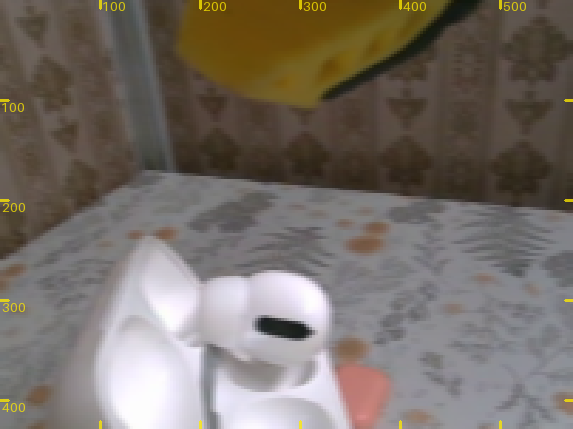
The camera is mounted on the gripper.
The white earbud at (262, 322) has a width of 0.6 in.
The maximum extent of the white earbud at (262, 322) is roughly 0.8 in.
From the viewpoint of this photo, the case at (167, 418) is 2.6 in away.
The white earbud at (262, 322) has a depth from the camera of 3.4 in.
